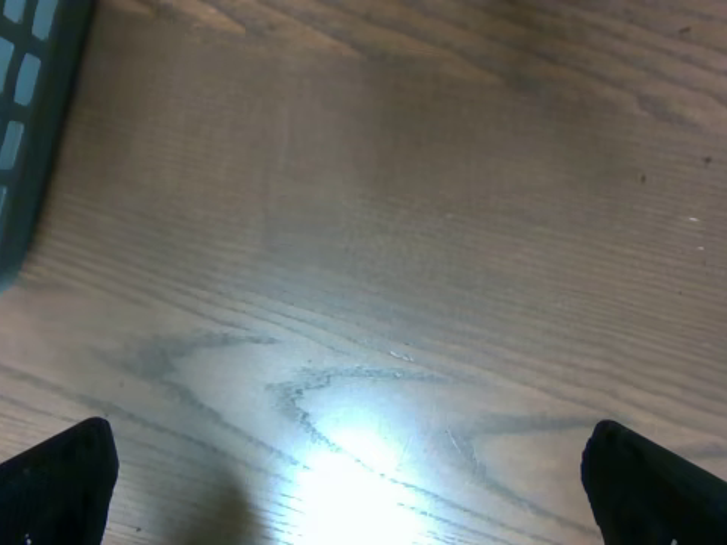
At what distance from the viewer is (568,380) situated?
30.4 cm

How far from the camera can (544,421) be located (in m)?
0.306

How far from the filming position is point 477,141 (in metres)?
0.297

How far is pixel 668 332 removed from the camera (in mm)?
301

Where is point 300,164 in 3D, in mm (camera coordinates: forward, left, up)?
(301, 39, 66)

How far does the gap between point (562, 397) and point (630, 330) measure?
57 mm

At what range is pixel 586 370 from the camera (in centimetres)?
30.4

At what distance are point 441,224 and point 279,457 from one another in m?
0.179

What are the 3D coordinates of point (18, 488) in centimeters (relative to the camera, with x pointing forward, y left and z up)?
(7.0, 5.1, -3.2)

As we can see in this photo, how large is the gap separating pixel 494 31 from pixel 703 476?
0.281 meters

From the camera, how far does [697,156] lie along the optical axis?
11.57 inches

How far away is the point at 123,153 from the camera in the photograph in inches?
11.93

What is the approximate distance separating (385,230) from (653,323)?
17.1 cm

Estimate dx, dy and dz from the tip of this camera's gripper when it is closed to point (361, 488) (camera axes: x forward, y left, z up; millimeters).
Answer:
(217, -3, -104)

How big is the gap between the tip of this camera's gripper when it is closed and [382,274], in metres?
0.212

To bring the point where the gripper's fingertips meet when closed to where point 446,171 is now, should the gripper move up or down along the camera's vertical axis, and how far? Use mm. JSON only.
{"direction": "up", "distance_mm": 95}

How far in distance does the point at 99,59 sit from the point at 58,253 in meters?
0.125

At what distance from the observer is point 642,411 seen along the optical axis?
30.4 cm

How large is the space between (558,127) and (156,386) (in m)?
0.296

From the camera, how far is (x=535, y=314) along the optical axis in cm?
30.3

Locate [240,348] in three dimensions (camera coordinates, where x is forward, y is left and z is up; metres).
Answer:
(0.309, 0.078, -0.048)

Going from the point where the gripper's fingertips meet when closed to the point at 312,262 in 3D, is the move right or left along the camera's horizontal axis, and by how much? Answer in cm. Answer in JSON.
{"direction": "left", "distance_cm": 2.7}
